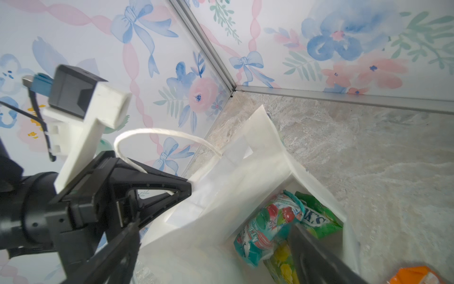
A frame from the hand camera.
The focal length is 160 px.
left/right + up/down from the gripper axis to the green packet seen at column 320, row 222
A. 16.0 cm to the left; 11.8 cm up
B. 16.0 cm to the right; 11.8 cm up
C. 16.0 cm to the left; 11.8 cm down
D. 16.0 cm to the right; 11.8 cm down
D
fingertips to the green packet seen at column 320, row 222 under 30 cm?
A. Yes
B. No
A
